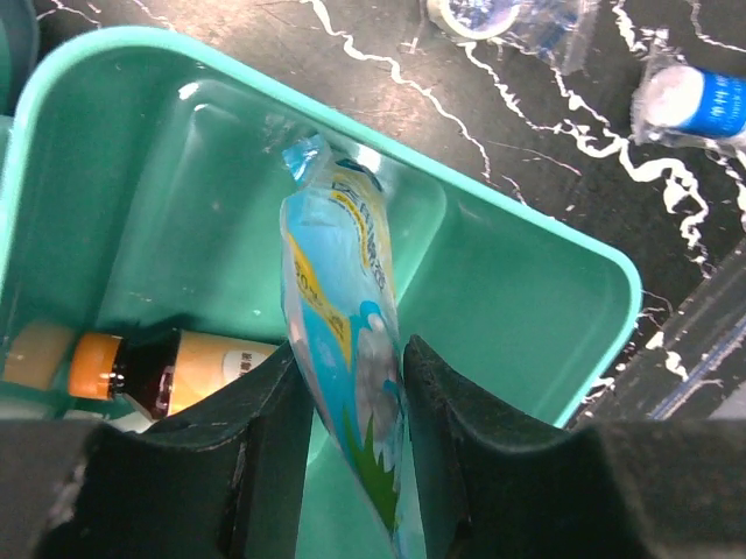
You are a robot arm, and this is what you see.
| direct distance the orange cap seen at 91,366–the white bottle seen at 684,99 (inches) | 11.8 |
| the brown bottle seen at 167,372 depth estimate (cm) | 19.6 |
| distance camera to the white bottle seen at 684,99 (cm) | 21.9 |
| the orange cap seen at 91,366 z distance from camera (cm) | 19.4 |
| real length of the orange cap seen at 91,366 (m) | 0.028 |
